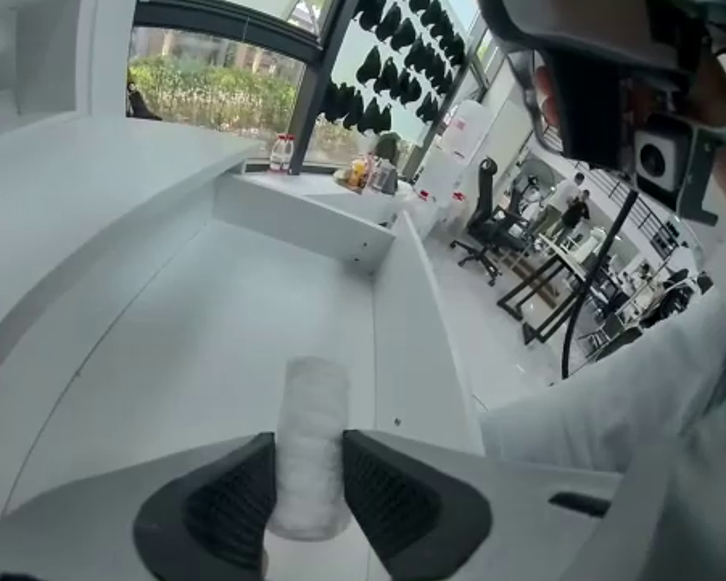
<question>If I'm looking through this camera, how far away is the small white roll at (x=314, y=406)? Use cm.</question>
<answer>11.3 cm.</answer>
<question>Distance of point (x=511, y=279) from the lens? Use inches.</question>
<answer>121.5 in.</answer>
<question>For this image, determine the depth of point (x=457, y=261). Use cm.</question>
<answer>265.7 cm.</answer>
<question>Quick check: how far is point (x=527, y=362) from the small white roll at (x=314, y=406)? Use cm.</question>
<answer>224.1 cm.</answer>
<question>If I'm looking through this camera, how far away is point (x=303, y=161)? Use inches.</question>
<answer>55.1 in.</answer>
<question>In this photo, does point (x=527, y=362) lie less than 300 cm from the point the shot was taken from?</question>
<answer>Yes.</answer>
